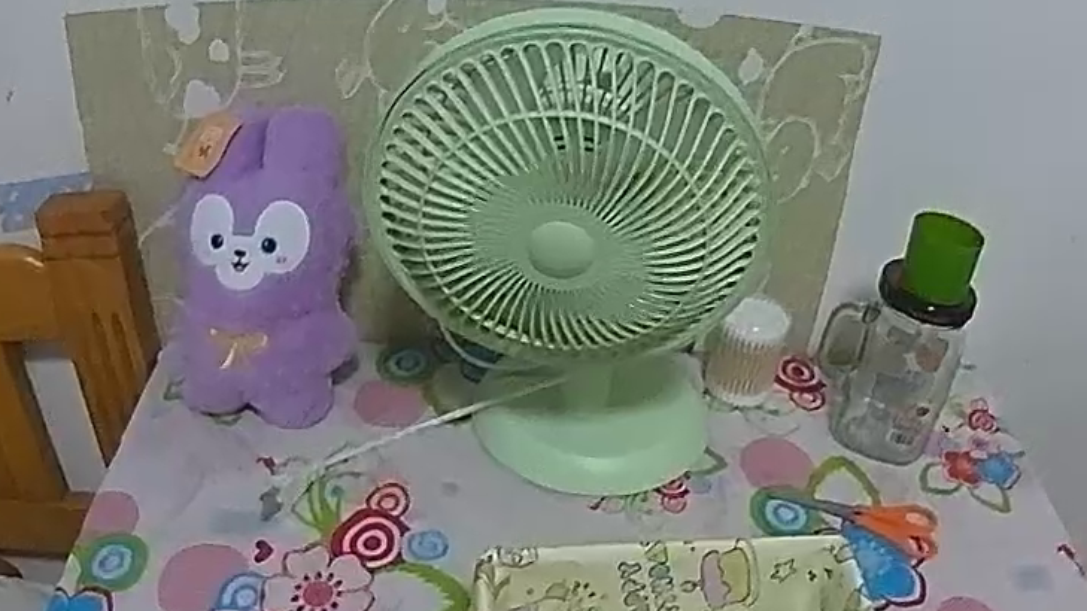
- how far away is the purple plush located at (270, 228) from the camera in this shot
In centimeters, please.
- 60.4 centimeters
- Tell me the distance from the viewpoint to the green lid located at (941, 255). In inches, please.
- 22.3 inches
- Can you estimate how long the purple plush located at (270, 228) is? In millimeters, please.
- 221 millimeters
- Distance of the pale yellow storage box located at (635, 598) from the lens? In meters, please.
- 0.477 meters
